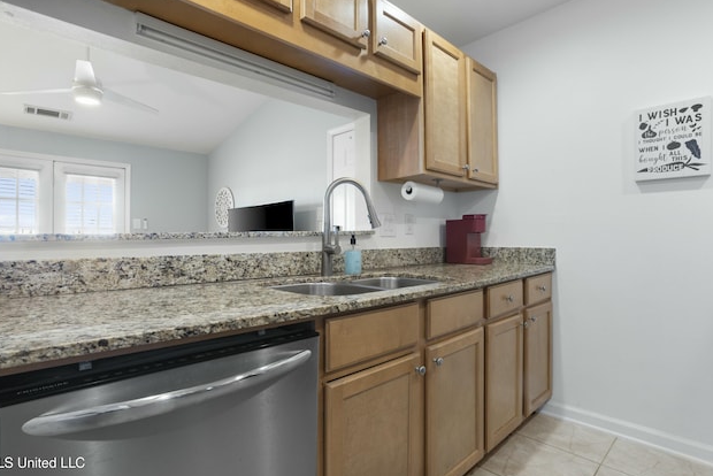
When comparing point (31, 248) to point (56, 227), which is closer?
point (31, 248)

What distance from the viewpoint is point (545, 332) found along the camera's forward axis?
212cm

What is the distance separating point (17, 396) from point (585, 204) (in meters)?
2.44

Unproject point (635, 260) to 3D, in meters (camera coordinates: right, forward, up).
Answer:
(1.47, 1.93, -0.12)

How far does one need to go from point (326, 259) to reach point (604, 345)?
64.9 inches

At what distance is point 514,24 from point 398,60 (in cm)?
122

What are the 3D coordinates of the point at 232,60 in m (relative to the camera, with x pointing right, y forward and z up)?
(-0.48, 1.40, 0.69)

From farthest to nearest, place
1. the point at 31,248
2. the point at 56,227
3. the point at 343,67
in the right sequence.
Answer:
the point at 56,227 → the point at 343,67 → the point at 31,248

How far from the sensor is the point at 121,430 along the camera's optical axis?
0.63 meters

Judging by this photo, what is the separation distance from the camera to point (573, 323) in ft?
7.05

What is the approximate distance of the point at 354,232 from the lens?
1.92m

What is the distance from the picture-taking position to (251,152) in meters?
4.69

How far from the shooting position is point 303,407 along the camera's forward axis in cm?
89

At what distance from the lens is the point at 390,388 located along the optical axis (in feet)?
3.69

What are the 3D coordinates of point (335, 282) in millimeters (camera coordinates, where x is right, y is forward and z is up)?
(-94, 1573, -193)

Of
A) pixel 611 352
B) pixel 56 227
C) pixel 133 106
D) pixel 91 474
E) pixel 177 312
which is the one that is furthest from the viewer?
pixel 56 227

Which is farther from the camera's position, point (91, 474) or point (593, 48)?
point (593, 48)

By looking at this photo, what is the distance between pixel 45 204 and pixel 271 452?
16.3 feet

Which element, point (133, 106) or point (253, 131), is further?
point (253, 131)

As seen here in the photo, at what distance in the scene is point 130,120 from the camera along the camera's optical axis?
173 inches

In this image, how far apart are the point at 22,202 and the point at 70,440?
4.90 metres

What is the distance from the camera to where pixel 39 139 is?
4.26 metres

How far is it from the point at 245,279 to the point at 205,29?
0.93 m
